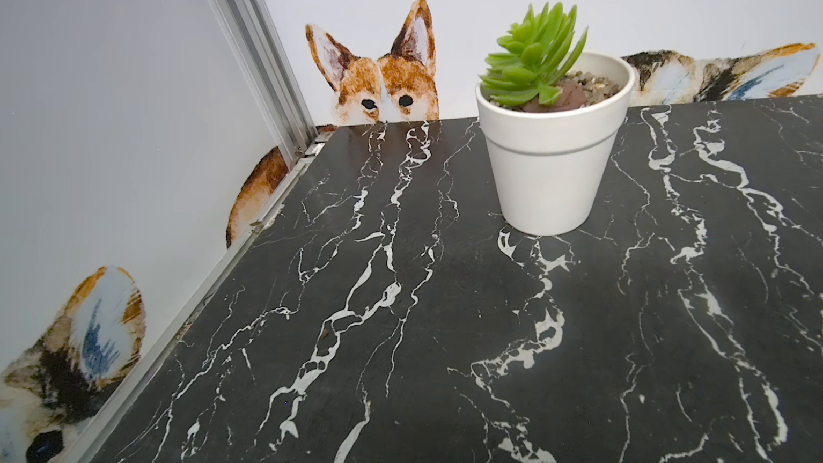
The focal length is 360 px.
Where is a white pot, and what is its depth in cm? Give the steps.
Pixel: (549, 151)
Endpoints: (490, 163), (616, 131)
Apparent size = sqrt((616 - 490)^2 + (163 - 131)^2) = 130 px
Real size: about 7.5 cm
Distance = focal length * real size / apparent size = 360 * 7.5 / 130 = 20.8 cm
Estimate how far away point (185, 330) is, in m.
0.25
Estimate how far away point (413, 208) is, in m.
0.31
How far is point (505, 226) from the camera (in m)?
0.27
